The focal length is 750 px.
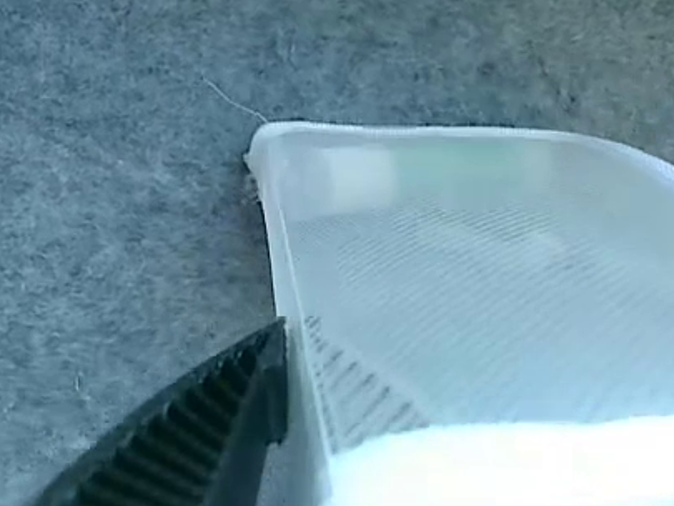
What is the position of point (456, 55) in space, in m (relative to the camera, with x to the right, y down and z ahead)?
(0.043, -0.071, 0.269)

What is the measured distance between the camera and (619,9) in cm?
27.9

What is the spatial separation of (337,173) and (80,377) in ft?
0.350

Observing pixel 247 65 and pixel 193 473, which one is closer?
pixel 193 473

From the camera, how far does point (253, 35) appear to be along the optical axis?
26.1 cm

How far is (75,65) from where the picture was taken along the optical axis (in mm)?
253

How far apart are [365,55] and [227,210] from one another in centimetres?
7.4

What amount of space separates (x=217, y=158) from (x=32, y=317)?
3.15 inches

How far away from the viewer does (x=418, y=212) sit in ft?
0.812

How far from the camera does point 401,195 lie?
25.3 centimetres

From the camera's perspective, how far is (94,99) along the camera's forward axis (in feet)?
0.829

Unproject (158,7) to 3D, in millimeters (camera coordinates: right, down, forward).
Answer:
(-62, -85, 258)

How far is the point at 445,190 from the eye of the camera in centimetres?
25.7

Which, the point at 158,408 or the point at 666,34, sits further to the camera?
the point at 666,34

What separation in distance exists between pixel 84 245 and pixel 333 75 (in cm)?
10.4

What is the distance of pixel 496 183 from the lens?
261mm

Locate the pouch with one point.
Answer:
[510,288]
